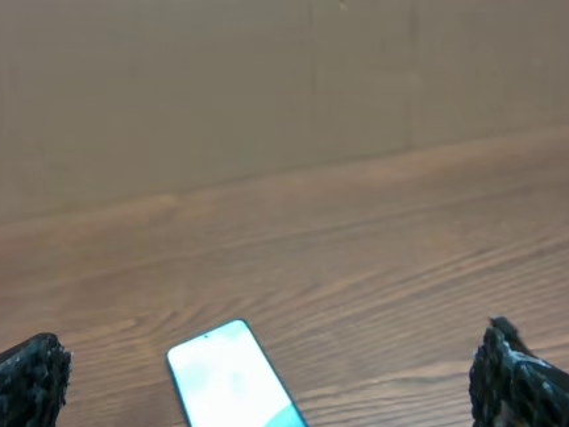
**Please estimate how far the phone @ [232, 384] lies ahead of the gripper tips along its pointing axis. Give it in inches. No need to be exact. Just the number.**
7

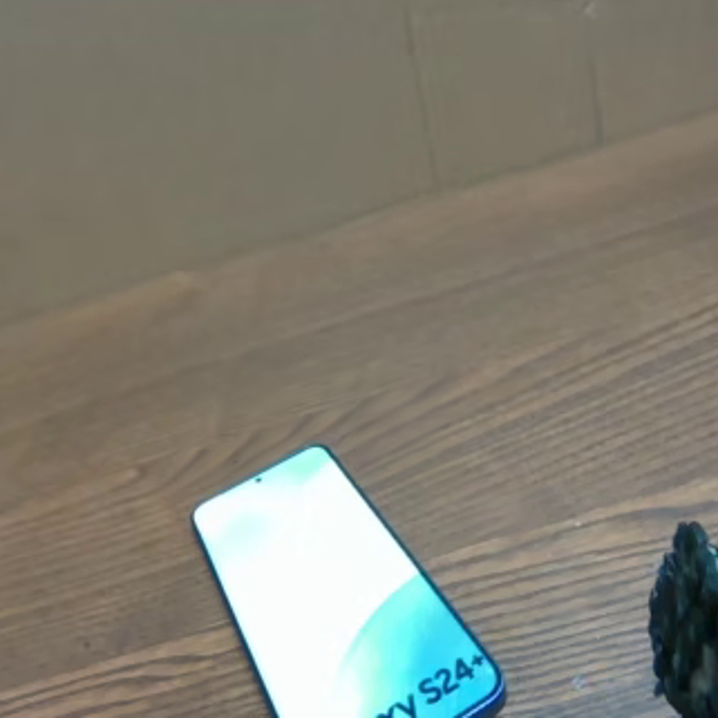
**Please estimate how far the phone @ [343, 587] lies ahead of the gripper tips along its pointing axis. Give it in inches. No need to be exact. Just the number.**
6

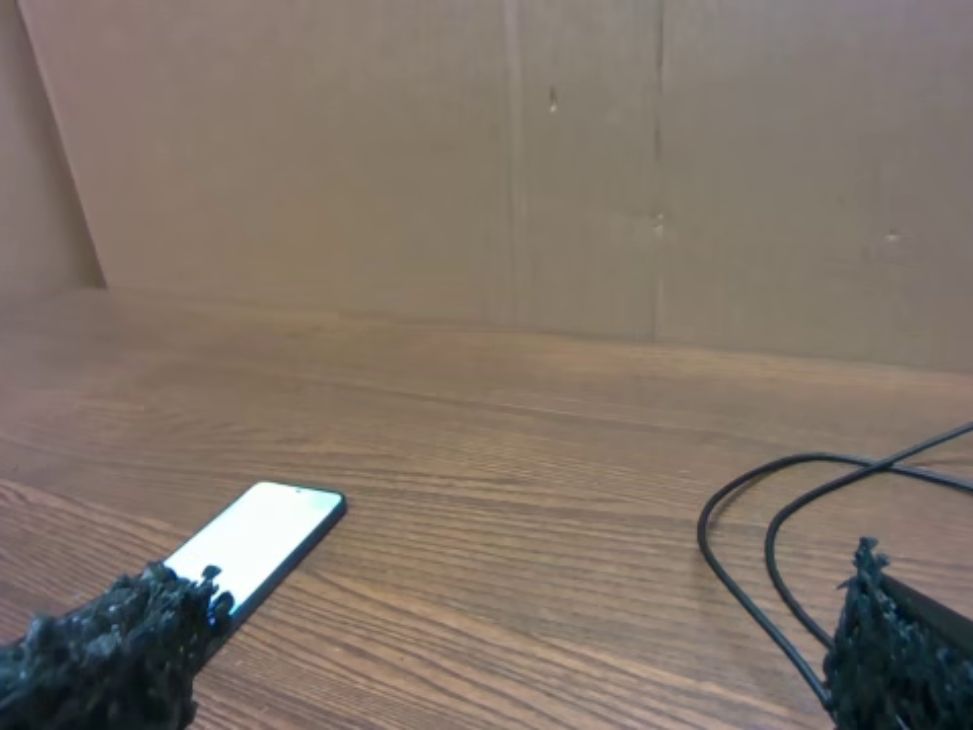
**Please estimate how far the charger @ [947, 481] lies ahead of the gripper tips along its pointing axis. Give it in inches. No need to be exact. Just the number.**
11

